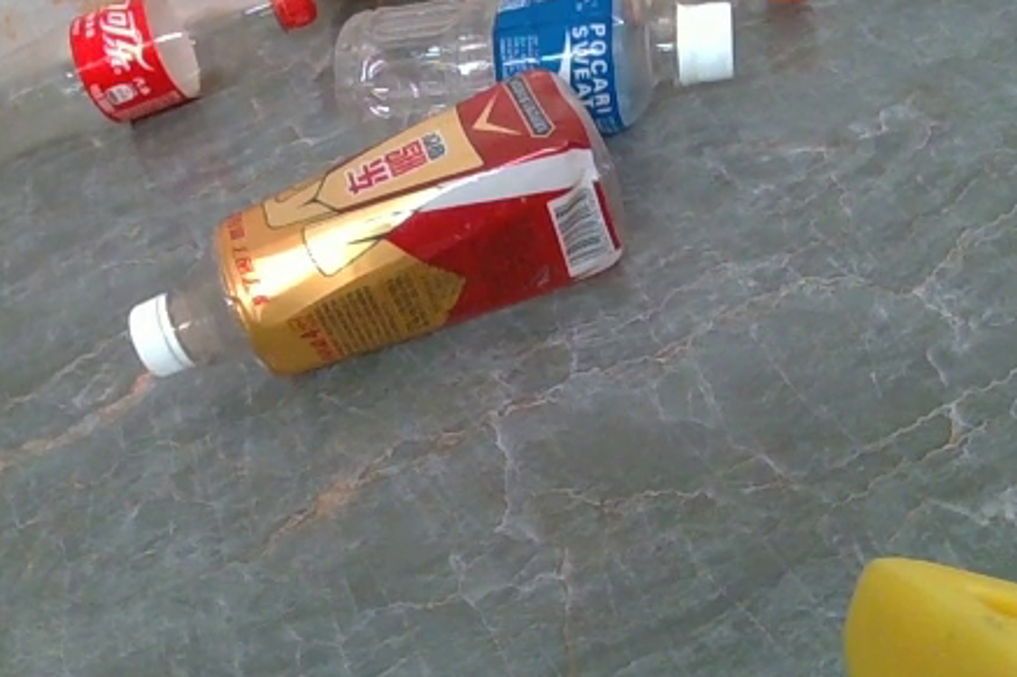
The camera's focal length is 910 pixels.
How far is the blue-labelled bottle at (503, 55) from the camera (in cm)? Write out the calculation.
Physical span ≈ 15.9 cm
Edge pixels: (336, 55), (731, 55)
Span in the image = 731 - 336 = 395 px
Depth = focal length * physical span / span in the image = 910 * 15.9 / 395 = 36.6 cm
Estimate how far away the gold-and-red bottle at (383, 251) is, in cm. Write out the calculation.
Physical span ≈ 18.3 cm
Edge pixels: (140, 360), (606, 153)
Span in the image = sqrt((606 - 140)^2 + (360 - 153)^2) = 510 px
Depth = focal length * physical span / span in the image = 910 * 18.3 / 510 = 32.7 cm
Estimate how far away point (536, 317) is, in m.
0.340
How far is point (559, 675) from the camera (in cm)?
25.6
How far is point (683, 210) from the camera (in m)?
0.350
